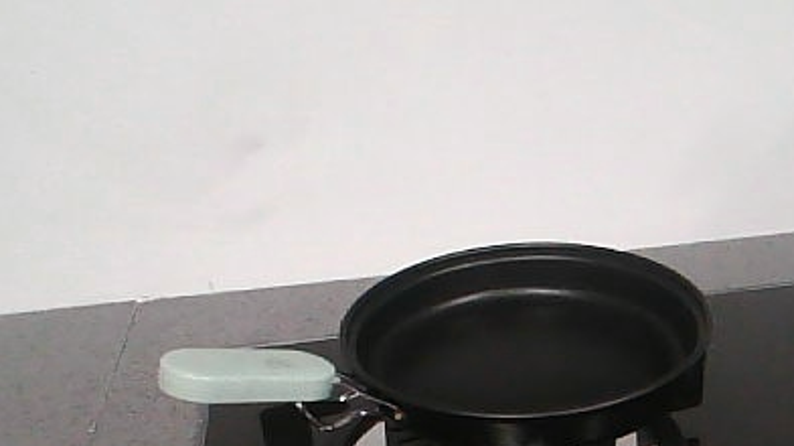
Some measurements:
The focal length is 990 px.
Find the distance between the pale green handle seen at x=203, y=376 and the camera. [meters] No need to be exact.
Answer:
0.35 m or so.
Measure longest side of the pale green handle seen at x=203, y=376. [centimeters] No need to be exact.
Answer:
Best guess, 6 cm.
